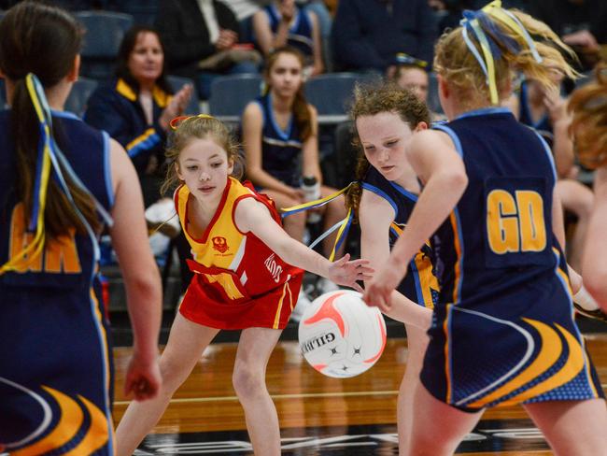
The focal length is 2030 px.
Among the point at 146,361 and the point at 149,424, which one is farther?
the point at 149,424

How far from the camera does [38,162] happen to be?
487cm

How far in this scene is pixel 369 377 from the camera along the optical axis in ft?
38.8

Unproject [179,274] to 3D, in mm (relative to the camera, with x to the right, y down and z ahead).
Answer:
(-972, 363, 15967)

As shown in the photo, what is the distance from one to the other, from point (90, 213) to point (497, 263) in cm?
108

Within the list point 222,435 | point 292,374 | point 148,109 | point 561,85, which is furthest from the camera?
point 561,85

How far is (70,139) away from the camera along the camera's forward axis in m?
4.99

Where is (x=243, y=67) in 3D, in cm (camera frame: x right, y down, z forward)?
(-53, -141, 1785)

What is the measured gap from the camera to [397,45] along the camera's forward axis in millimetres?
17804

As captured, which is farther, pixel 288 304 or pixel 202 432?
pixel 202 432

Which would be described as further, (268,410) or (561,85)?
(561,85)

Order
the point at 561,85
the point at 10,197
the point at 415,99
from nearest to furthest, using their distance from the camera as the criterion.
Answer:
the point at 10,197, the point at 415,99, the point at 561,85

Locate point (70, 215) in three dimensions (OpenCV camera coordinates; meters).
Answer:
(-0.56, -0.03, 4.91)

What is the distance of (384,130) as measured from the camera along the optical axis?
7.25 meters

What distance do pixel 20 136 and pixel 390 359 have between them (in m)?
7.90

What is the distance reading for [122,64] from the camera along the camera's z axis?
14.9 m

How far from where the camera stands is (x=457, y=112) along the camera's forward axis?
5.53 metres

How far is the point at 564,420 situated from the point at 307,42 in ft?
43.2

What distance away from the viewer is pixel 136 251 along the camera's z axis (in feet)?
16.5

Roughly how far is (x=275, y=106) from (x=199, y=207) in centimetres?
765

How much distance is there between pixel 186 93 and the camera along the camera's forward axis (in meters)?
14.0

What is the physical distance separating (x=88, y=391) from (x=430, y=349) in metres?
1.04

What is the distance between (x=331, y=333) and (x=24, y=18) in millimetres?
2728
